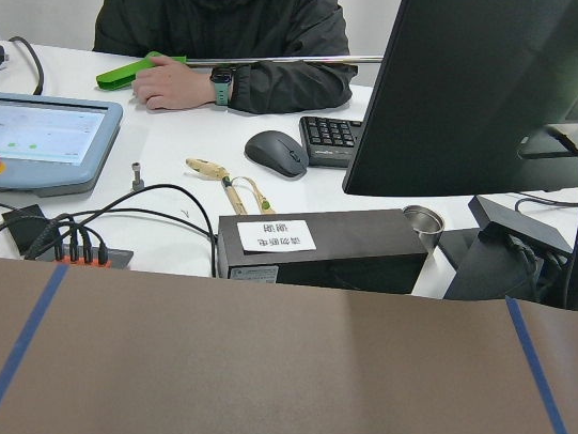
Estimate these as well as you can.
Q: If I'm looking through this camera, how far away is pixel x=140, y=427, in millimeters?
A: 325 mm.
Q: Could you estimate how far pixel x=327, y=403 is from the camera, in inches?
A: 14 in.
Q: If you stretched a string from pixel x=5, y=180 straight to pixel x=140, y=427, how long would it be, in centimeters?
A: 42 cm.
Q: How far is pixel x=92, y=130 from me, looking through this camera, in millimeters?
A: 719 mm.
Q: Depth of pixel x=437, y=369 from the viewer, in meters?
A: 0.39 m.
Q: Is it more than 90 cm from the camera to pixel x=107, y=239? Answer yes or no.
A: No.
